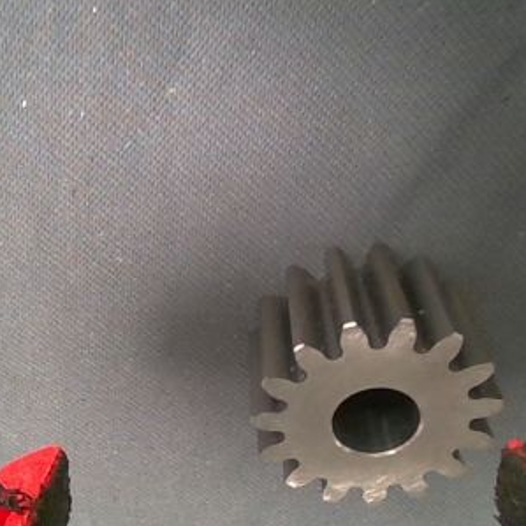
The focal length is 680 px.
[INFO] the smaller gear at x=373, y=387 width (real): 3.7 cm
